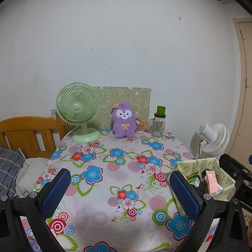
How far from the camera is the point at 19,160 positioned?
61.3cm

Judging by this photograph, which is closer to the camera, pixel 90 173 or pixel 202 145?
pixel 90 173

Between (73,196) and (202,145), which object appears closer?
(73,196)

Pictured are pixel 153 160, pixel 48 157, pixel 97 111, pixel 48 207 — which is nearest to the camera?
pixel 48 207

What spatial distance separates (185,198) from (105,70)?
29.00 inches

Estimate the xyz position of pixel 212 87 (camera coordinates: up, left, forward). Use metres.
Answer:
(0.339, -0.737, 0.784)

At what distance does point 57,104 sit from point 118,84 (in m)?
0.385

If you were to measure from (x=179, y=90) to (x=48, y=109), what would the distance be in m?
0.928

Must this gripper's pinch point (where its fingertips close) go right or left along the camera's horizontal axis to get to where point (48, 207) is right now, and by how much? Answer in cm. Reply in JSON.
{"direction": "left", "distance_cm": 4.8}

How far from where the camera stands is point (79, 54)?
602 millimetres

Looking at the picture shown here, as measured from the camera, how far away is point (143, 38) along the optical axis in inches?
24.19

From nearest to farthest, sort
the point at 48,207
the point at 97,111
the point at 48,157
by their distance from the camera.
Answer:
the point at 48,207 → the point at 97,111 → the point at 48,157

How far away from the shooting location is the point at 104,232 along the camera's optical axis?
0.667 feet

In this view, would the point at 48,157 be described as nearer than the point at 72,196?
No

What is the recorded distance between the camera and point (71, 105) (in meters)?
0.494

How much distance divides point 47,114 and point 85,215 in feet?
2.335

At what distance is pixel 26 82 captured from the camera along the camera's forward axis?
1.928ft

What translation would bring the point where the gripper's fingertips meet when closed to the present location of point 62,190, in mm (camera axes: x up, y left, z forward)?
(-11, 48, -45)

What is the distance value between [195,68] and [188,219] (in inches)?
36.41

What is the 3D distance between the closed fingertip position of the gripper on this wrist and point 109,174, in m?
0.319

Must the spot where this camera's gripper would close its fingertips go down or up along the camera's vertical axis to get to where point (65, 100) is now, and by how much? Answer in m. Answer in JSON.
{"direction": "up", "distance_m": 0.165}

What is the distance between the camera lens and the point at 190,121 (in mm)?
873

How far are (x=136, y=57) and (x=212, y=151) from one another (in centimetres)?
82.9

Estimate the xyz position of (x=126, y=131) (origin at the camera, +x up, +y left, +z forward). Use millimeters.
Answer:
(-32, -5, 678)

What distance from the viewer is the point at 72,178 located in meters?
0.368

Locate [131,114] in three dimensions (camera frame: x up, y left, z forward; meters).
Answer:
(0.067, -0.034, 0.709)

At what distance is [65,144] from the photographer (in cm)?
57.9
